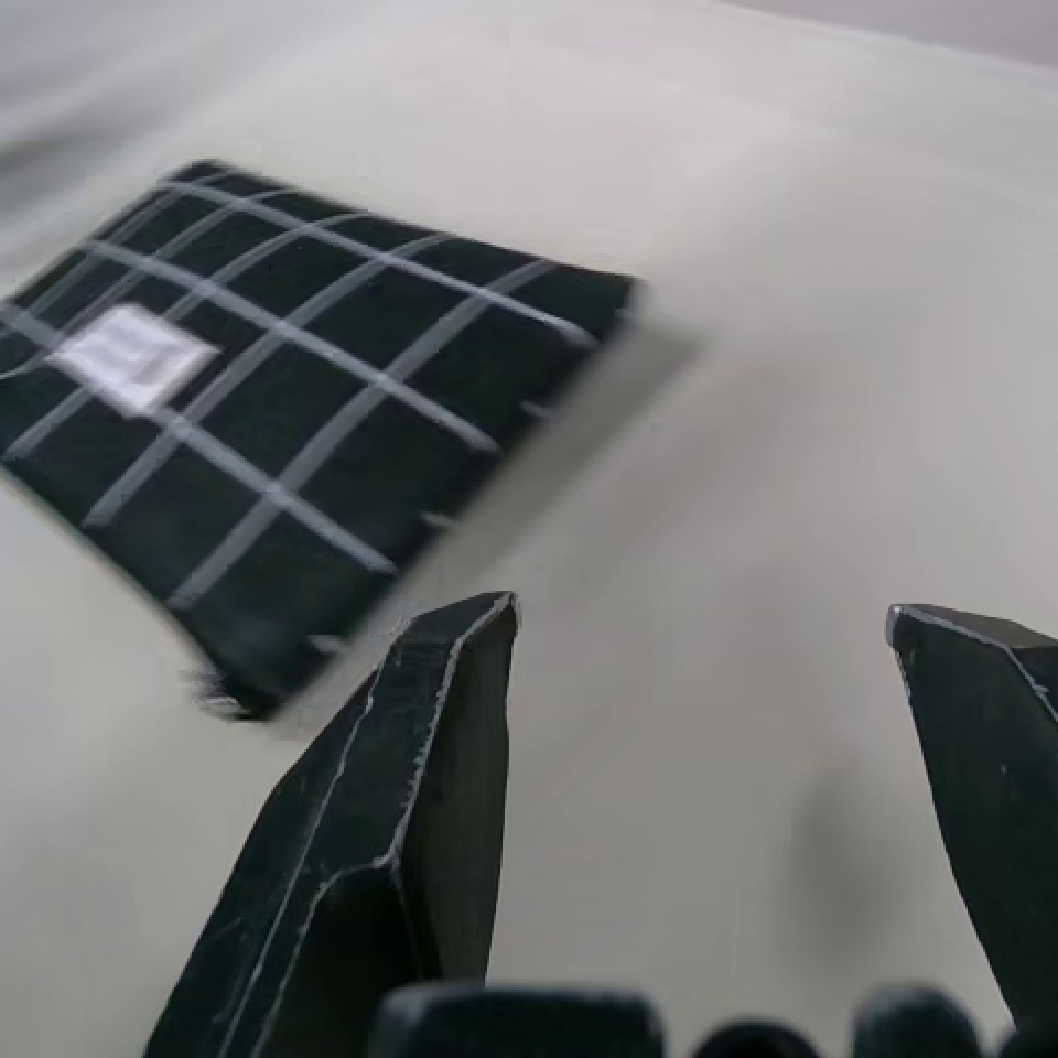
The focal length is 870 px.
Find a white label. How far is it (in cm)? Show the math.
Location: (128, 358)
Edges: (101, 398), (159, 320)
Size in the image = √((159 - 101)² + (398 - 320)²) = 97 px
Real size ≈ 2.8 cm
Distance from the camera = focal length × real size / size in the image = 870 × 2.8 / 97 = 25.1 cm
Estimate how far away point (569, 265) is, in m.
0.235
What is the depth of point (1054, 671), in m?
0.074
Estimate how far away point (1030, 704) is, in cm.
7.2
